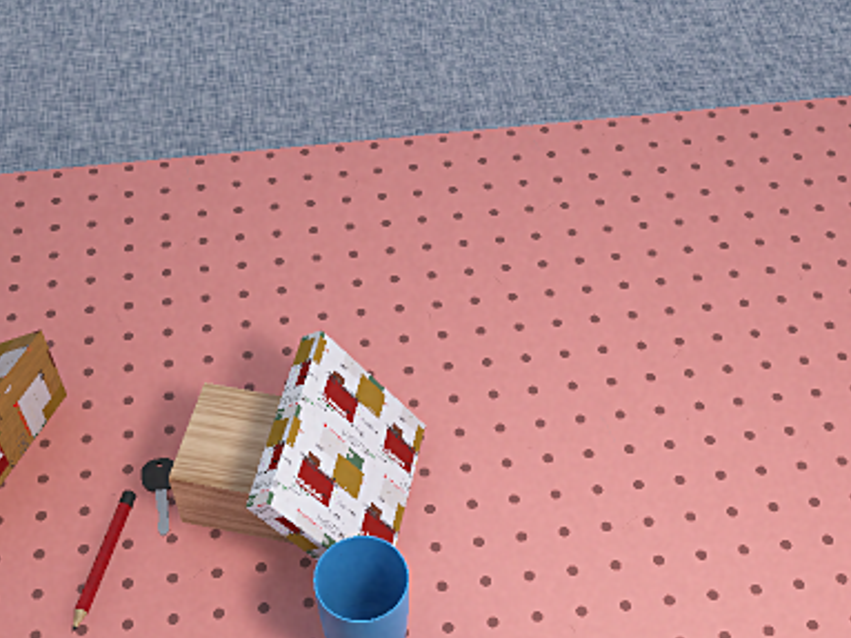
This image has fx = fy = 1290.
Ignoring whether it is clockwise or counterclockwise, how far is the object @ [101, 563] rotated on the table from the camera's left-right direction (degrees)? 77
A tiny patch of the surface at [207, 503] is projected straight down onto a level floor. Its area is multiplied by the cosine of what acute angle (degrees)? 90
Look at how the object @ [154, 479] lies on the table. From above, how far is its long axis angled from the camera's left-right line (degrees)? 80
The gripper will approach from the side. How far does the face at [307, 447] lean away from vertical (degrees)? 37
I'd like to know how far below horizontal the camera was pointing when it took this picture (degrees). 52
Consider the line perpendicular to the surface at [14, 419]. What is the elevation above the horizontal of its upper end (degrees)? 0
